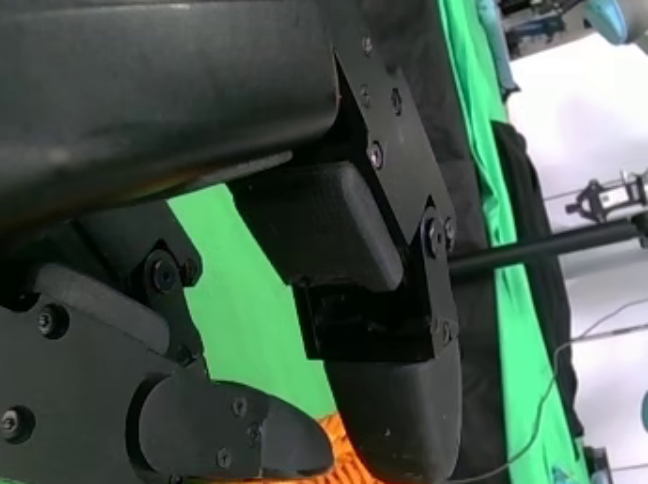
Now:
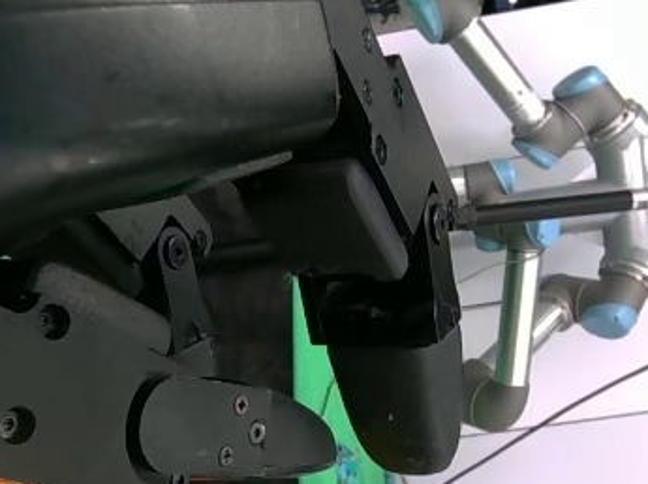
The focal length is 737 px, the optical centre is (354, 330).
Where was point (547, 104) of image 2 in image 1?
out of view
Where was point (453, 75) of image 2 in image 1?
[643, 76]
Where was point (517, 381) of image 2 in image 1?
out of view
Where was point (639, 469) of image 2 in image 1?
out of view
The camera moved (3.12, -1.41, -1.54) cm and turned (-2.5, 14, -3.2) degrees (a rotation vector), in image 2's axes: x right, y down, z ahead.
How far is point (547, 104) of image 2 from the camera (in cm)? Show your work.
Same point in image 1: out of view, so can't triangulate
Depth ≈ 167.4 cm
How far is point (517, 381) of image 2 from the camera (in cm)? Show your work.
Same point in image 1: out of view, so can't triangulate
Depth ≈ 150.3 cm
